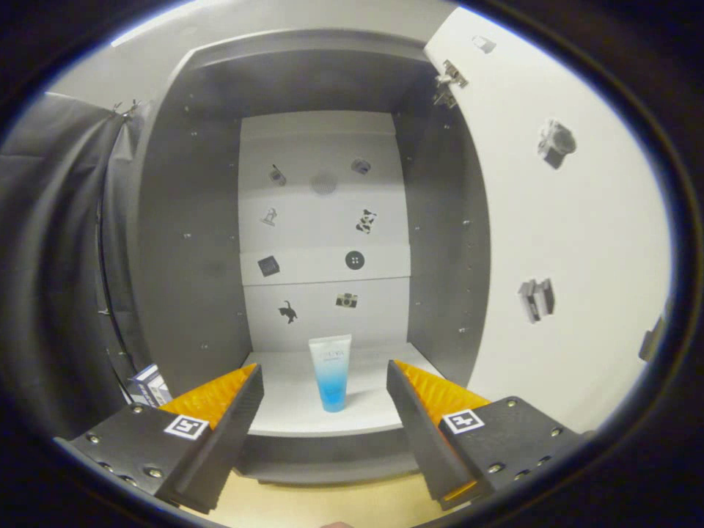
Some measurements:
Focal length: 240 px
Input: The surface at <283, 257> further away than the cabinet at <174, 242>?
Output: Yes.
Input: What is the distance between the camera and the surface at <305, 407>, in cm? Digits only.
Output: 26.9
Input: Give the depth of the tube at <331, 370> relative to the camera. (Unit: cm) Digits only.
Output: 25.6
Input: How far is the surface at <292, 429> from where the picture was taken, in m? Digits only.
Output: 0.219
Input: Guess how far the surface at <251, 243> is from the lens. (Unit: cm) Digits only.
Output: 46.3
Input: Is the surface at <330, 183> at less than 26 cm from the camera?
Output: No.
